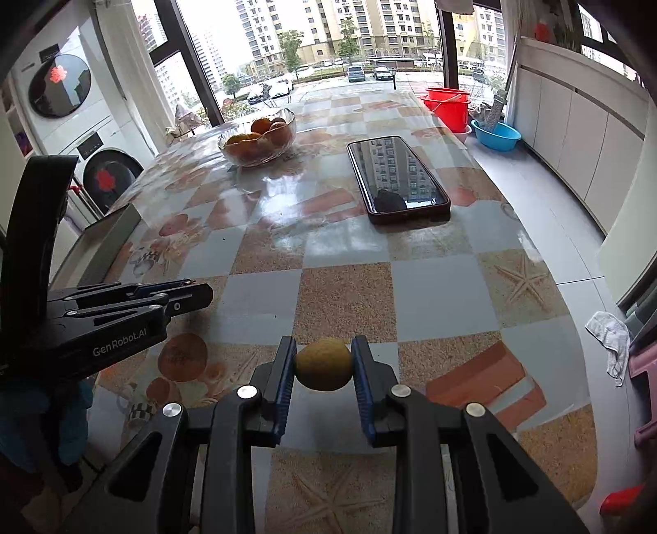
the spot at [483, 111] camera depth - 119 cm
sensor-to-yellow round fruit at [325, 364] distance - 10 cm
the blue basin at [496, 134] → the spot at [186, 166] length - 182 cm
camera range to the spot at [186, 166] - 44 cm
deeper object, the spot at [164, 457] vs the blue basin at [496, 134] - the blue basin at [496, 134]
